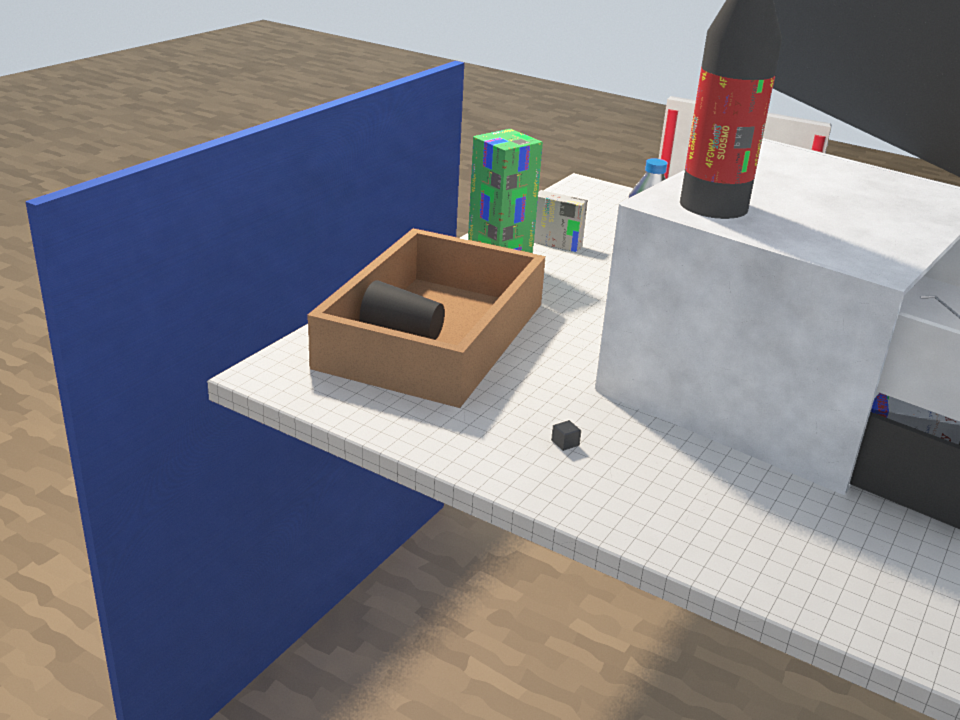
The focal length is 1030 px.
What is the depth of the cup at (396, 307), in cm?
129.4
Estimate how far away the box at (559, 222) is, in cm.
164.4
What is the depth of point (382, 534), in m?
2.280
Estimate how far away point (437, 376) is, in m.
1.189
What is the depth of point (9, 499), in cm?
244.3
